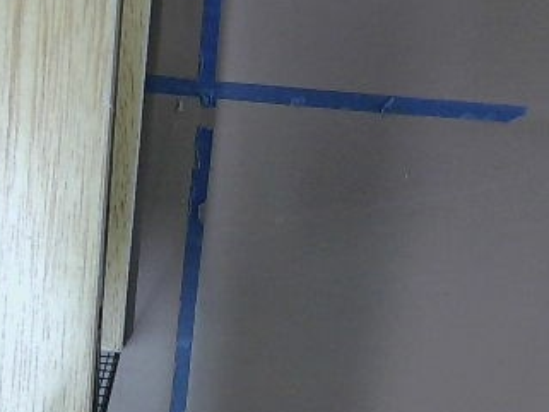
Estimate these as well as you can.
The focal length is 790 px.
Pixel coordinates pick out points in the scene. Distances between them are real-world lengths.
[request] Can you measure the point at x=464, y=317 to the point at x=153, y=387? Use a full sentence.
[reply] The estimated distance from the point at x=153, y=387 to the point at x=464, y=317 is 19.8 centimetres.
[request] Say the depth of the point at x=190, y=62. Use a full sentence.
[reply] The range from the camera to the point at x=190, y=62 is 46.4 centimetres.
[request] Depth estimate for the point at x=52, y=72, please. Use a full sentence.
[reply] The camera's distance to the point at x=52, y=72 comes out to 32.5 centimetres.
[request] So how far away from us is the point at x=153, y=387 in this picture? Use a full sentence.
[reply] The point at x=153, y=387 lies at roughly 48.8 centimetres from the camera.
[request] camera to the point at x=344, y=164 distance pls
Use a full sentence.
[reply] The range from the camera to the point at x=344, y=164 is 48.3 centimetres.
